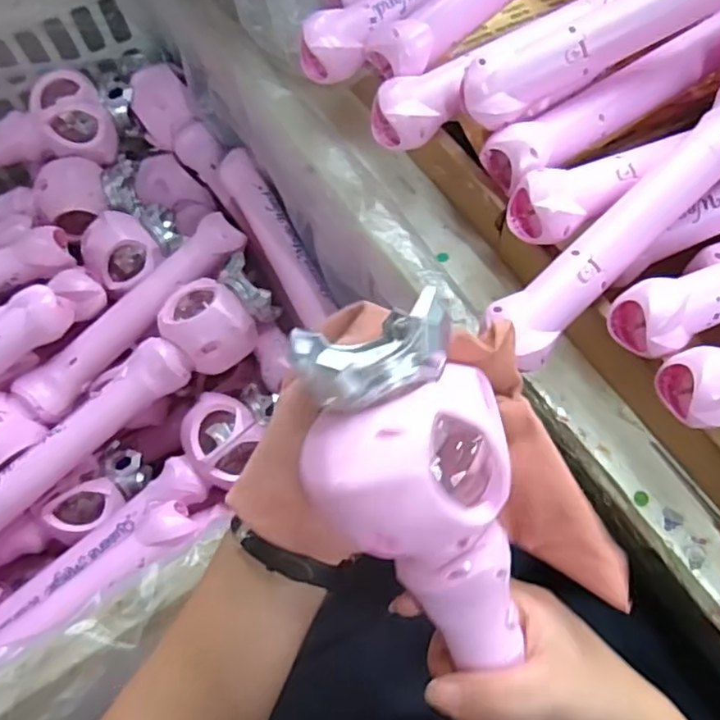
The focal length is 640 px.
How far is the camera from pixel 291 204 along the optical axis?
2.097 feet

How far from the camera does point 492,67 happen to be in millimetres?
446

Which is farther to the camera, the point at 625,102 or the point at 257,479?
the point at 625,102

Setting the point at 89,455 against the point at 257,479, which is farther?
the point at 89,455

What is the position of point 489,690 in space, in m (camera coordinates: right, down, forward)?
(0.061, 0.153, 0.280)

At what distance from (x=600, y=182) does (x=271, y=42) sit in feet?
1.016

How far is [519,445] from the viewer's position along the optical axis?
0.305 m

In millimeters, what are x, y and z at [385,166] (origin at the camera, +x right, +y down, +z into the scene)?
(26, -159, 547)

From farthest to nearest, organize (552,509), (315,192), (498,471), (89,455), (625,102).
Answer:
(89,455), (315,192), (625,102), (552,509), (498,471)

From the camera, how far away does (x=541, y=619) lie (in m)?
0.303

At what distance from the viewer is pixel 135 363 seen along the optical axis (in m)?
0.616

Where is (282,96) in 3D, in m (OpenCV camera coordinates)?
(-0.059, -0.217, 0.561)

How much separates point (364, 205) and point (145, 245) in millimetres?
278

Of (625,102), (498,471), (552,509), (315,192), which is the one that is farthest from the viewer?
(315,192)

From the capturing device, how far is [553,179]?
424 millimetres

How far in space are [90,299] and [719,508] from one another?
1.900 ft

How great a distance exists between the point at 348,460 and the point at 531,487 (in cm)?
10.8

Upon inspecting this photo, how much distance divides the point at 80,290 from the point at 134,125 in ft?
0.717

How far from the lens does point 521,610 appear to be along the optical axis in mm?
308

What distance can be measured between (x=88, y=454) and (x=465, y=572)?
455 millimetres

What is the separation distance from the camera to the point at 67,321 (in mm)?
619

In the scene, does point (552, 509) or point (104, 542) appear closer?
point (552, 509)

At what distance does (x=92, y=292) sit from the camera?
658mm
